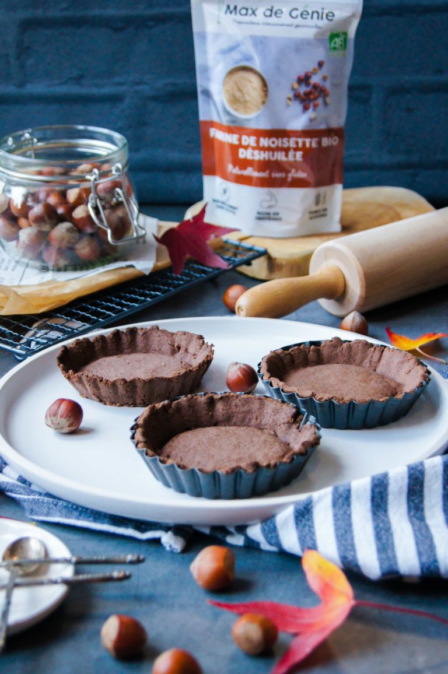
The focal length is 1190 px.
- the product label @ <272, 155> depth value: 92.6 cm
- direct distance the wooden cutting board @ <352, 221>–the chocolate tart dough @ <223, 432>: 37.7 cm
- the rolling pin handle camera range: 83.5 cm
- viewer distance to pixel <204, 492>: 63.0 cm
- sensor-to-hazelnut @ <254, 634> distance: 56.3 cm
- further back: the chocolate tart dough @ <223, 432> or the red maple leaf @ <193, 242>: The red maple leaf
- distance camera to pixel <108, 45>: 106.1 cm
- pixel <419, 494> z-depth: 61.9 cm
